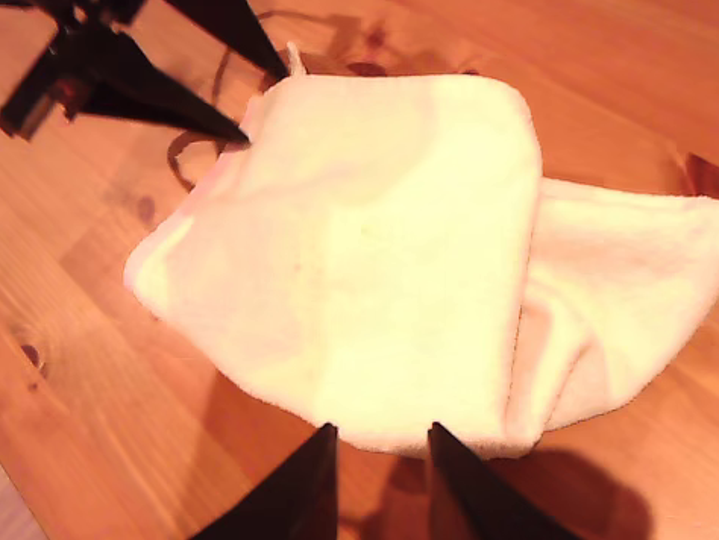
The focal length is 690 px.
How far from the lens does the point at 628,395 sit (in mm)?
253

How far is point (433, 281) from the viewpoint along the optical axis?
0.27m

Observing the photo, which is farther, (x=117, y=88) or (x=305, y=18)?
(x=305, y=18)

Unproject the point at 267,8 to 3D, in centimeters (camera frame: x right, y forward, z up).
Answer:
(-5.6, 43.0, 15.9)

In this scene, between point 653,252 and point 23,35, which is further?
point 23,35

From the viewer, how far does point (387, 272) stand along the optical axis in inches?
10.82

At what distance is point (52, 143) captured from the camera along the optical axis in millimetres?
439

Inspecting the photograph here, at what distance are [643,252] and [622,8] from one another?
15.0 cm

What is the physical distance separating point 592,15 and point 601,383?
0.643 feet

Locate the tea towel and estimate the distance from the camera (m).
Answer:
[361, 237], 0.284 m

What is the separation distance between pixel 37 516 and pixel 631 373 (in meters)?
0.28

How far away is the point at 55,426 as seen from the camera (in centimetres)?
34.6

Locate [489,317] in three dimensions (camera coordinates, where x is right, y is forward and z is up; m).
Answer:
(0.048, 0.253, -0.018)

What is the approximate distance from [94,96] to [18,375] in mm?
151

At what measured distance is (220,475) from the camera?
30.8cm

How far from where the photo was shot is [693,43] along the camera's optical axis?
32.4 cm

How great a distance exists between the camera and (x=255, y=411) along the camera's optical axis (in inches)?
12.41
